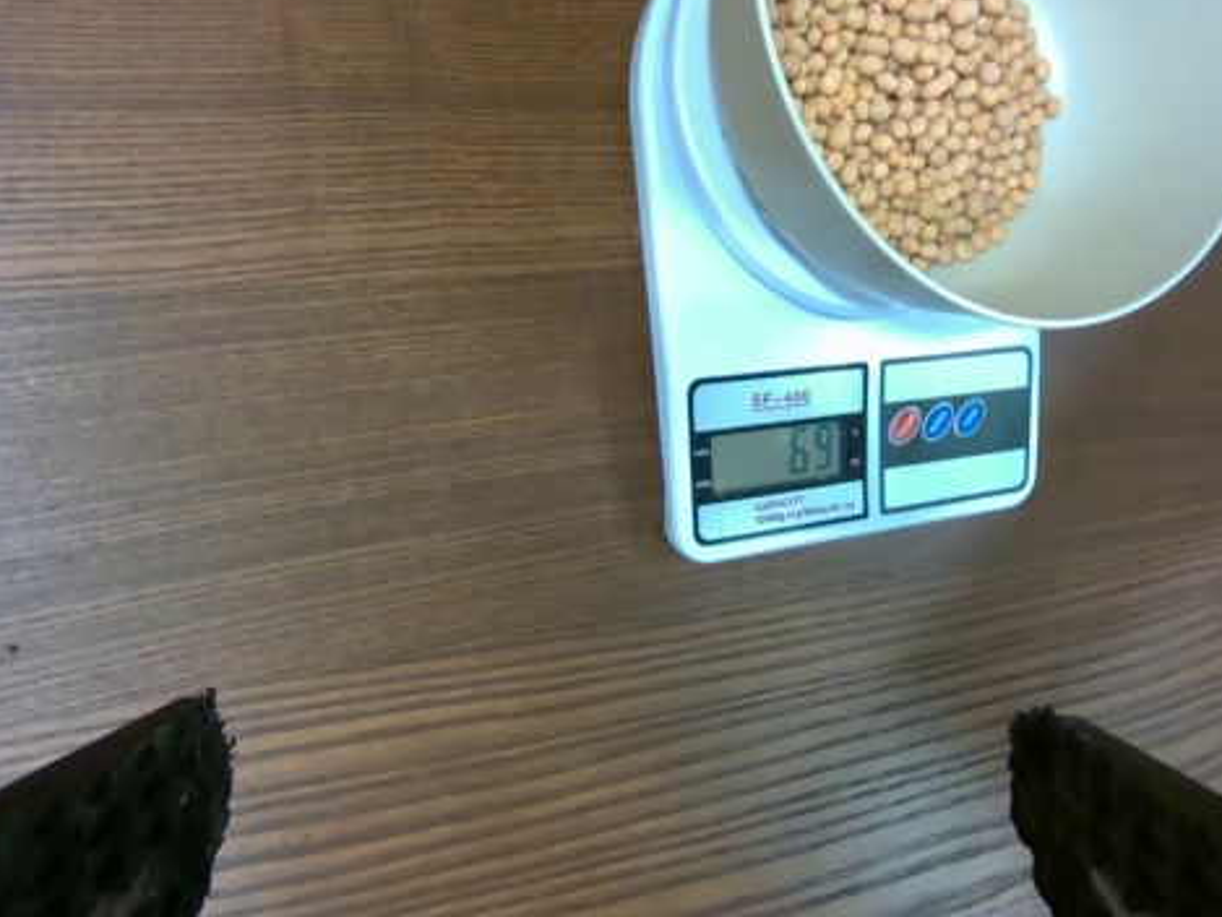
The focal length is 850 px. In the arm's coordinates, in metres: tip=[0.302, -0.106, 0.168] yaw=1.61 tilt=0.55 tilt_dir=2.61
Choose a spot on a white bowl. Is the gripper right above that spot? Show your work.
White bowl: pixel (1163, 45)
Spot straight below the gripper: (457, 553)
Offset right in the picture ~ 0.203 m
Offset up in the picture ~ 0.158 m
Picture right, in the arm's axes = (cos(yaw), sin(yaw)) = (cos(1.61), sin(1.61)) = (-0.039, 0.999)
Picture up, in the arm's axes = (-sin(yaw), cos(yaw)) = (-0.999, -0.039)
Move = offset right * picture right + offset up * picture up = 0.203 * (-0.039, 0.999) + 0.158 * (-0.999, -0.039) = (-0.166, 0.197) m
Goal = tip + move = (0.302, -0.106) + (-0.166, 0.197) = (0.136, 0.091) m
Distance to move = sqrt((-0.166)**2 + 0.197**2) = 0.258 m
Lined up (within 0.02 m)? 0.258 >= 0.02, so no
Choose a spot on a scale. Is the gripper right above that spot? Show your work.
Scale: pixel (850, 399)
Spot straight below the gripper: (457, 553)
Offset right in the picture ~ 0.129 m
Offset up in the picture ~ 0.050 m
Picture right, in the arm's axes = (cos(yaw), sin(yaw)) = (cos(1.61), sin(1.61)) = (-0.039, 0.999)
Picture up, in the arm's axes = (-sin(yaw), cos(yaw)) = (-0.999, -0.039)
Move = offset right * picture right + offset up * picture up = 0.129 * (-0.039, 0.999) + 0.050 * (-0.999, -0.039) = (-0.055, 0.127) m
Goal = tip + move = (0.302, -0.106) + (-0.055, 0.127) = (0.247, 0.021) m
Distance to move = sqrt((-0.055)**2 + 0.127**2) = 0.138 m
Lined up (within 0.02 m)? 0.138 >= 0.02, so no
